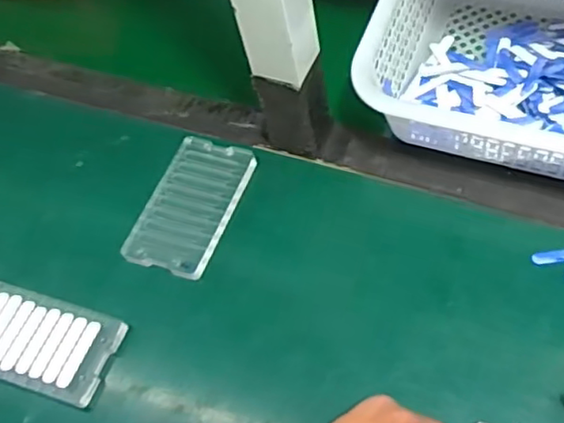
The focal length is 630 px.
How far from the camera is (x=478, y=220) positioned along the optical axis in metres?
0.49

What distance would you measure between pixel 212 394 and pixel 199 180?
18.1 centimetres

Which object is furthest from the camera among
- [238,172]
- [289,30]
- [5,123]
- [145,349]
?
[5,123]

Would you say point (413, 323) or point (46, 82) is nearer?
point (413, 323)

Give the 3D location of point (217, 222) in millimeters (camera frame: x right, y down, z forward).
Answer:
(-51, 10, 527)

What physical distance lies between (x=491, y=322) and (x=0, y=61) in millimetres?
548

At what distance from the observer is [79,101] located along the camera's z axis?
2.160 ft

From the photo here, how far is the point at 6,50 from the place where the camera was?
692 mm

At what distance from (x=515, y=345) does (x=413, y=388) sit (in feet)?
0.27

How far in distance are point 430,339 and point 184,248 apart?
207 mm

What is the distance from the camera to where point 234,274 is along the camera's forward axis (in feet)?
1.68

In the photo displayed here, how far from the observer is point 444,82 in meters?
0.57

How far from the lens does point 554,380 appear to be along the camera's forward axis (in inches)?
16.50

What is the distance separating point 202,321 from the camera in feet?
1.64

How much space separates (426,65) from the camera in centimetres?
58.7

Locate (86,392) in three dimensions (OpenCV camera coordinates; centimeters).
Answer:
(-14.0, 13.3, 48.1)

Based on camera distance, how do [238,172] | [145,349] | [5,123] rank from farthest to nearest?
[5,123] → [238,172] → [145,349]

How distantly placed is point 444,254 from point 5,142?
43.3 cm

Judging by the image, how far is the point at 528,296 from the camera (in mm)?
452

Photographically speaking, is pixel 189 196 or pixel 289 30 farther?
pixel 189 196

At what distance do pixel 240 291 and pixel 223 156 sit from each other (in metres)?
0.13

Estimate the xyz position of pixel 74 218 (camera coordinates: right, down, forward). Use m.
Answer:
(-0.176, 0.007, 0.577)
